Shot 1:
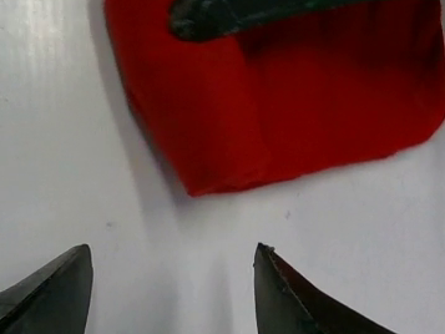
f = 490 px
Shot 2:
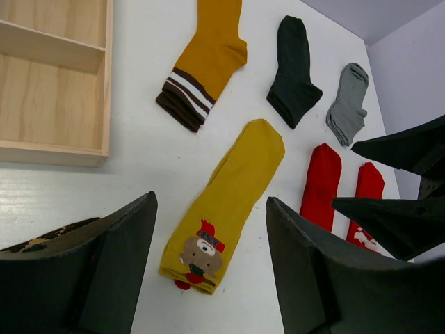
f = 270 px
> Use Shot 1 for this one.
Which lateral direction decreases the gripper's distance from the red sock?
right
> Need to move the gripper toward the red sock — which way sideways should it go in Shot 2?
right
